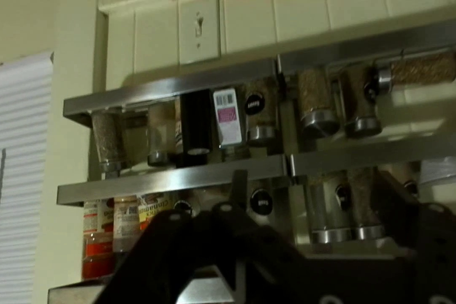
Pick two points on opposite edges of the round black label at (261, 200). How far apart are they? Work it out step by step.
Actual size ≈ 2.9 cm
Edges: (261, 188), (261, 215)
Apparent size = 215 - 188 = 27 px
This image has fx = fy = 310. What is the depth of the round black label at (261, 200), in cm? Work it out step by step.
Depth = focal length × actual size / apparent size = 310 × 2.9 / 27 = 33.3 cm
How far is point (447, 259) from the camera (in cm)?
8.6
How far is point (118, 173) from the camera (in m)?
0.469
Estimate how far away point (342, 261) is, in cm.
9.5
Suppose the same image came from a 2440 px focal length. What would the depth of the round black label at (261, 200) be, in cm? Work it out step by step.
Depth = focal length × actual size / apparent size = 2440 × 2.9 / 27 = 262.1 cm
